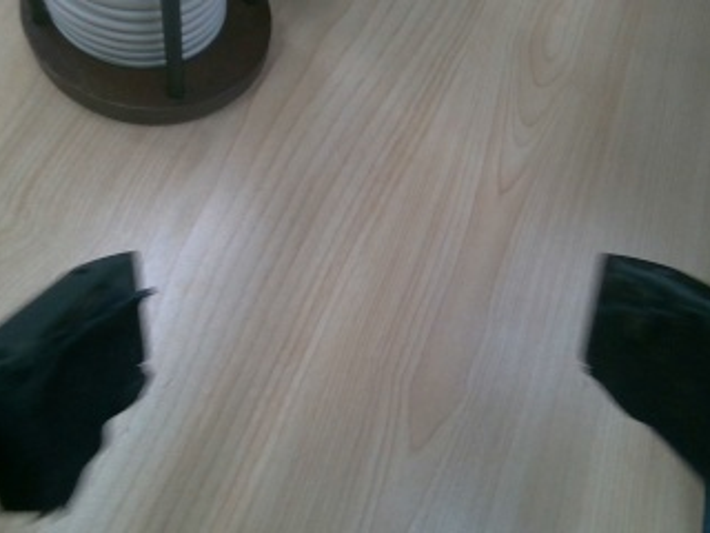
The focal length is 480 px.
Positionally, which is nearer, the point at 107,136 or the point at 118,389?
the point at 118,389

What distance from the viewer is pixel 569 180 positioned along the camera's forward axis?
0.255 meters

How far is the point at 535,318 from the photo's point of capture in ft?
0.730

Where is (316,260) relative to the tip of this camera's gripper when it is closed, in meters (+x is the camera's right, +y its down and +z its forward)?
(-0.017, -0.004, 0.090)

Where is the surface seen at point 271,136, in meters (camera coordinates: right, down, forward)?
(-0.038, -0.059, 0.216)

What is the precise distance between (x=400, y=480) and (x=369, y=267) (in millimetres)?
85

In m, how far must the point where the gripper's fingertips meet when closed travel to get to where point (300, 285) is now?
0.088

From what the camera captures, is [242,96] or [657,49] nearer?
[242,96]

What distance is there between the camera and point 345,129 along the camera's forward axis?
0.748 ft

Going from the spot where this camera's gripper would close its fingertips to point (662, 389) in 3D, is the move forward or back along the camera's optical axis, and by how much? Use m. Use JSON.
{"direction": "back", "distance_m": 0.037}

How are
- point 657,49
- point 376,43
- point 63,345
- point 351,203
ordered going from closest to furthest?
point 63,345 → point 351,203 → point 376,43 → point 657,49

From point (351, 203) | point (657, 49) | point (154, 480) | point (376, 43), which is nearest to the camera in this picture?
point (154, 480)

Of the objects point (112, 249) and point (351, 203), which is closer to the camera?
point (112, 249)

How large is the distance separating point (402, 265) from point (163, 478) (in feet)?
0.410

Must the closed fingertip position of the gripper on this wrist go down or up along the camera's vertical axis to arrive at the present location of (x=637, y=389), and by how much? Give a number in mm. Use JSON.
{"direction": "down", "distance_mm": 17}

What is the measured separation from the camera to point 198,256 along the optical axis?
18.9cm

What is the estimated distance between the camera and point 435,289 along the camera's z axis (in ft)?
0.700

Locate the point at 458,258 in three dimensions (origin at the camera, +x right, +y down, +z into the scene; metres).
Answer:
(0.046, -0.003, 0.222)

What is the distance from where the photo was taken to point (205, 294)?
0.607 feet

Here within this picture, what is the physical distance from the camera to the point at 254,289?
0.191 meters

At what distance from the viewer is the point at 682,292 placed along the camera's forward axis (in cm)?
7.2

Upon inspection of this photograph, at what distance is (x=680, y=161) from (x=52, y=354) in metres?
0.319

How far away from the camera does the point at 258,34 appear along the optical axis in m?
0.219

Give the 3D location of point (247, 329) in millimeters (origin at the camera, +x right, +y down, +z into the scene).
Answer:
(-42, 25, 185)

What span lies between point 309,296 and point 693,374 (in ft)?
0.466

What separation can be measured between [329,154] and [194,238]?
73 mm

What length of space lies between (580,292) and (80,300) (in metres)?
0.220
